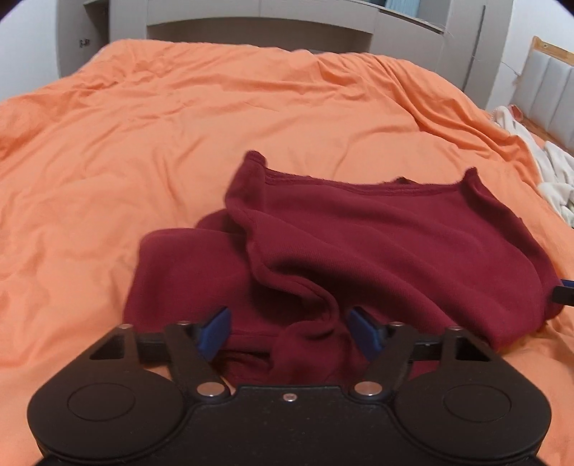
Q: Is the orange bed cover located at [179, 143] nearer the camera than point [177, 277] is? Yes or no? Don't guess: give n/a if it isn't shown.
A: no
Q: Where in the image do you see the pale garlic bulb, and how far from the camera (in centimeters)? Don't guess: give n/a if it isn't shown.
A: n/a
